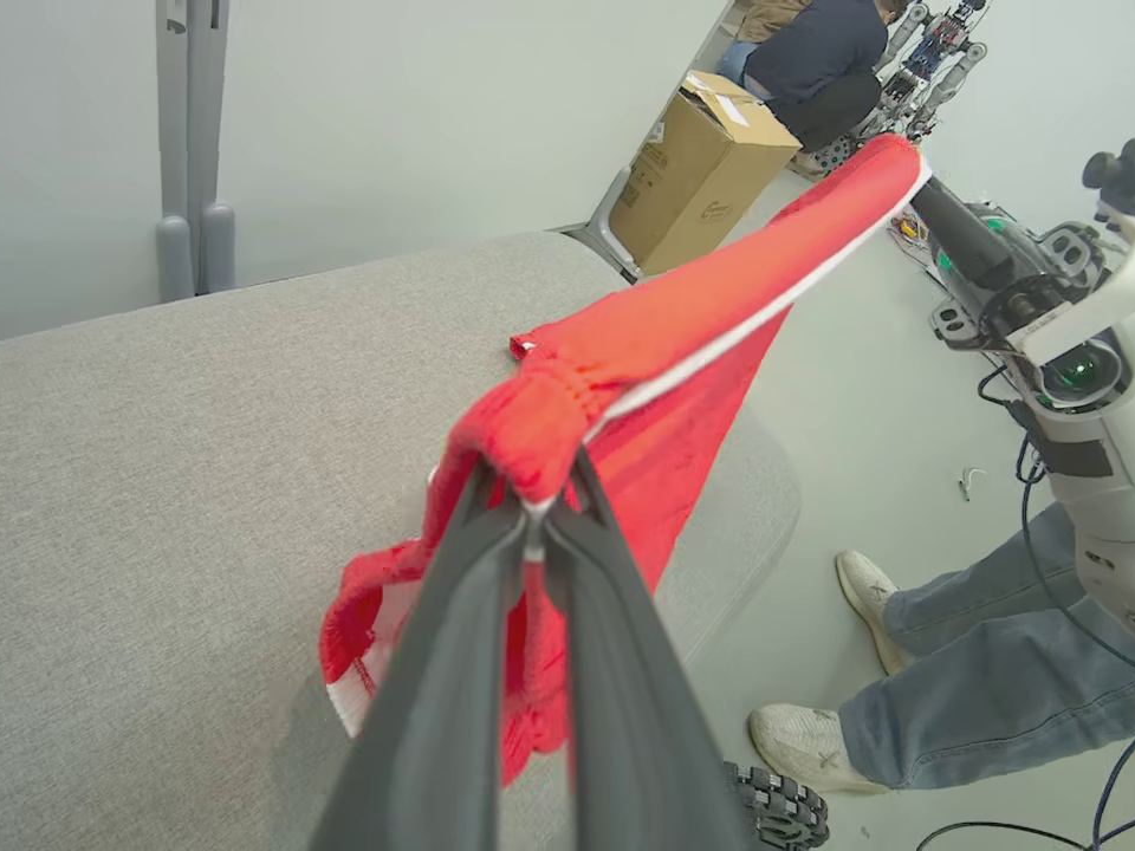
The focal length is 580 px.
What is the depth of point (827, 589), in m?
1.075
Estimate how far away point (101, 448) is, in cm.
35.4
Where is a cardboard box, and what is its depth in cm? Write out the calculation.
Position in the image: (700, 177)
Opposite edges: (631, 255), (752, 98)
Size in pixels = √((752 - 631)² + (255 - 98)²) = 198 px
True size ≈ 42.7 cm
Depth = focal length · true size / size in pixels = 580 · 42.7 / 198 = 125.1 cm
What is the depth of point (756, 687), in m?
0.873
